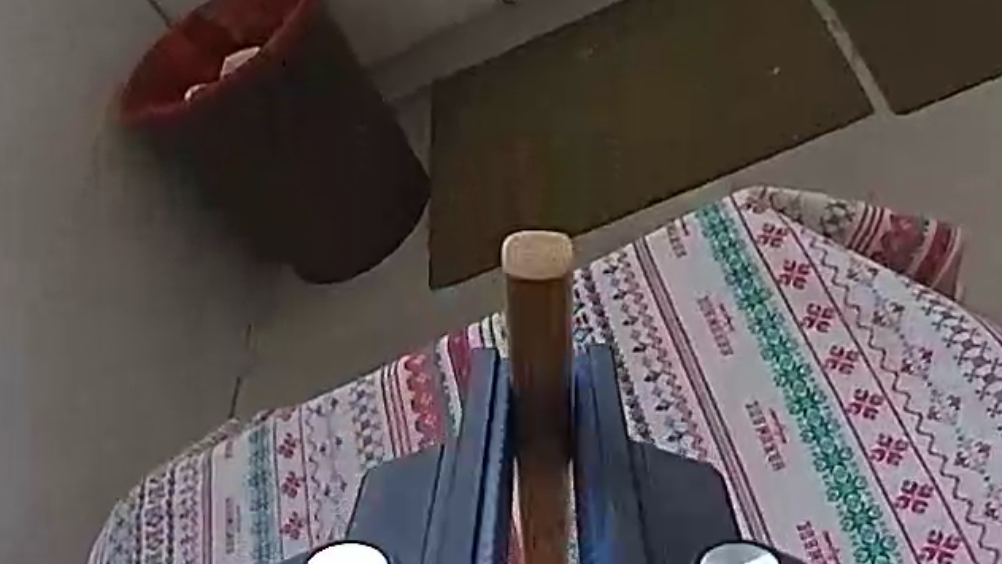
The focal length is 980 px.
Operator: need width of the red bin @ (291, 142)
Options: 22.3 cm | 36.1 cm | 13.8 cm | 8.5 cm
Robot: 22.3 cm
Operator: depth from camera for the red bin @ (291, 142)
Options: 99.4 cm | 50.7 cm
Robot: 99.4 cm
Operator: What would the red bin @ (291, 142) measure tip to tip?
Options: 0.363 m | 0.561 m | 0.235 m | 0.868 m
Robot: 0.363 m
